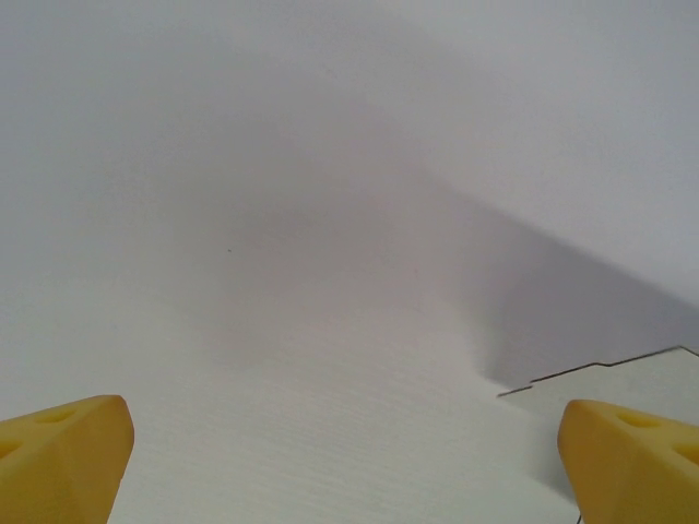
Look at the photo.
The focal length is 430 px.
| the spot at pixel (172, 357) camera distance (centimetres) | 19.3 |
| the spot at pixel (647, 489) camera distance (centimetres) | 6.9 |
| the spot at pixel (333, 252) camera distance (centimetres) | 22.5 |
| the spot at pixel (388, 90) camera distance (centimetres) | 25.5 |
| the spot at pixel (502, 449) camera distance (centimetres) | 22.8 |
